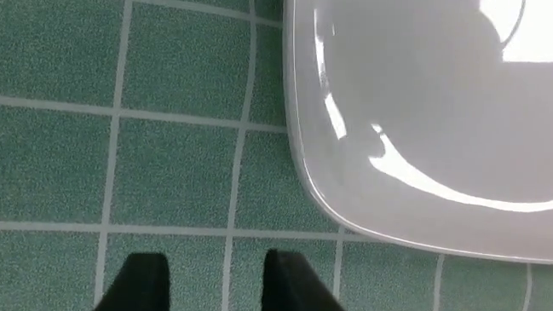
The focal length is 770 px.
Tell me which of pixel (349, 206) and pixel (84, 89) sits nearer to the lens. pixel (84, 89)
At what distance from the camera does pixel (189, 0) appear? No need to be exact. about 27 centimetres
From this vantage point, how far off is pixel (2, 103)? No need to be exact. about 24 centimetres
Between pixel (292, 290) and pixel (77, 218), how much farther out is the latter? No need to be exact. about 15 centimetres
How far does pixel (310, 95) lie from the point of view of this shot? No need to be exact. about 29 centimetres
